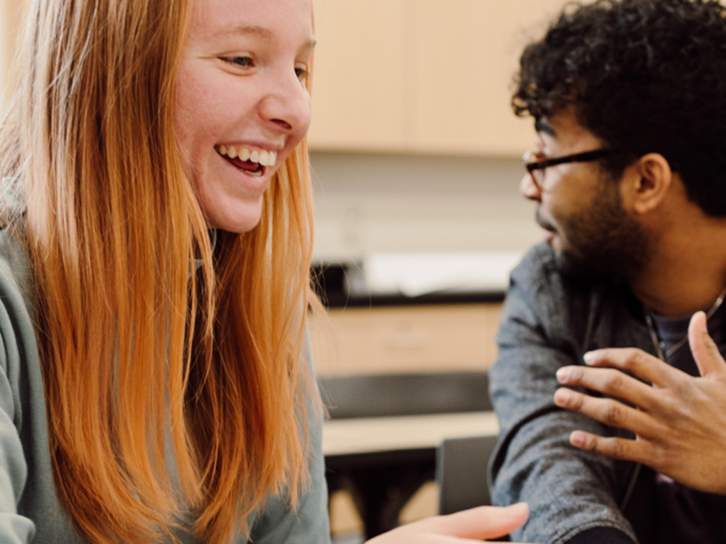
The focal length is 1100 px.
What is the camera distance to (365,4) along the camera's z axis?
12.9 ft

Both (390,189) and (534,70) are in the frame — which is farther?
(390,189)

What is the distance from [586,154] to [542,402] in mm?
305

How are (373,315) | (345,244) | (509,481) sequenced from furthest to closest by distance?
(345,244) > (373,315) > (509,481)

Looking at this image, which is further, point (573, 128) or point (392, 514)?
point (392, 514)

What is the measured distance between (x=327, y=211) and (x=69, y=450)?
3.54 metres

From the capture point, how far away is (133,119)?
0.86 m

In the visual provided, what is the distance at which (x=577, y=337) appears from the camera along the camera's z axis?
133cm

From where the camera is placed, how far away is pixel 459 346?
3.72m

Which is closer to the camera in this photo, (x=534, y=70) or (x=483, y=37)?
(x=534, y=70)

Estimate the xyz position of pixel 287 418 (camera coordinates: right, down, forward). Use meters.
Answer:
(-0.07, 0.14, 1.05)

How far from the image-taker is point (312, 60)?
1.03 meters

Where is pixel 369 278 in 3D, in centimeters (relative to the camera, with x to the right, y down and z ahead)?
(3, 2, 405)

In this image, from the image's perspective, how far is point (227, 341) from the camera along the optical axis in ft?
3.40

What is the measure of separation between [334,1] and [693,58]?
274 centimetres

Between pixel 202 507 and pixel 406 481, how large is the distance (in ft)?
3.94

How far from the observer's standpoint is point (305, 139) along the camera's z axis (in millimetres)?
1036

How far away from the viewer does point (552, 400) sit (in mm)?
1235

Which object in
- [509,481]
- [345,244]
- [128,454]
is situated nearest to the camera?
[128,454]

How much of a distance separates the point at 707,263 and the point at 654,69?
0.25 m

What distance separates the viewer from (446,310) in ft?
12.1

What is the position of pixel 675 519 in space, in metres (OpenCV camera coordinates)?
(0.36, 0.29, 1.26)

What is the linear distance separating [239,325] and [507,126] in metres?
3.24
